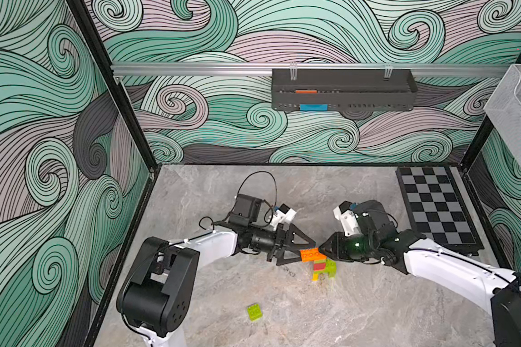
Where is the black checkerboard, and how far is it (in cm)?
(438, 208), 106.2 cm
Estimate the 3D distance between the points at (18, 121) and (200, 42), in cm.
48.2
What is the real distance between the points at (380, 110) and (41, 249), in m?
1.014
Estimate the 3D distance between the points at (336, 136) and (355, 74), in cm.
26.9
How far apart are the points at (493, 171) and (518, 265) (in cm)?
31.4
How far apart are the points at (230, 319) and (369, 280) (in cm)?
39.7
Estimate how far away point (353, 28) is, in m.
0.903
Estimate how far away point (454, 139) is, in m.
1.196
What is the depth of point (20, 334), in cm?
67.8
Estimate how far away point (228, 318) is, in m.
0.873
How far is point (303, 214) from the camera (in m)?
1.090
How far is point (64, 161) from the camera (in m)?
0.807
